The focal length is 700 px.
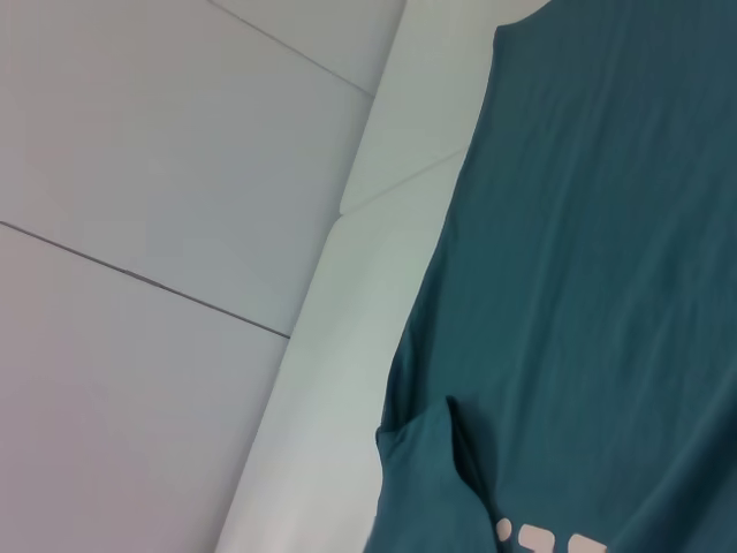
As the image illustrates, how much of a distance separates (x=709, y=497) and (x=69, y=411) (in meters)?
0.790

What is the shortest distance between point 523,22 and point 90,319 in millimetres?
634

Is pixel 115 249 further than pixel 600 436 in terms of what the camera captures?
Yes

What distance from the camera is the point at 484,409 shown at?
483 mm

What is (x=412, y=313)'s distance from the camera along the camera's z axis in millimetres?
624

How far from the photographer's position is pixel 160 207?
0.960 metres

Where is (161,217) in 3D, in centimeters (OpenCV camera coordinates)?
(-29.1, -8.7, 95.9)

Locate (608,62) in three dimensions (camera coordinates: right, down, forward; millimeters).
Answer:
(173, -161, 522)

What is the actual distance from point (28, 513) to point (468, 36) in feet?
2.547

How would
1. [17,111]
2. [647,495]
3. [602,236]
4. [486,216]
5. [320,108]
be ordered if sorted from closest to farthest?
[647,495]
[602,236]
[486,216]
[17,111]
[320,108]

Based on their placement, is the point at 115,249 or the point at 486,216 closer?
the point at 486,216

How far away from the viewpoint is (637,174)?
439 mm

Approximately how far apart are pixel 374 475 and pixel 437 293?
6.47 inches

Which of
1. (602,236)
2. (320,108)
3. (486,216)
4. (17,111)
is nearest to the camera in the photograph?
(602,236)

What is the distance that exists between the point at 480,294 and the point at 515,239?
0.167ft

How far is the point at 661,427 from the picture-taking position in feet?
1.135

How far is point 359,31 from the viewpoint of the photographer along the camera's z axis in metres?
1.118

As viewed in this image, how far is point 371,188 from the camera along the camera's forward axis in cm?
92.3

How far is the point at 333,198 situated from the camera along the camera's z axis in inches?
42.43

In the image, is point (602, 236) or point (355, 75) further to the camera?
point (355, 75)

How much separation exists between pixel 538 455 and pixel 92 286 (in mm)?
685

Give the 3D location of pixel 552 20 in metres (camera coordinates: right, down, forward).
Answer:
(0.159, -0.234, 0.632)

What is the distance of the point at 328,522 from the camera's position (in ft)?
2.087
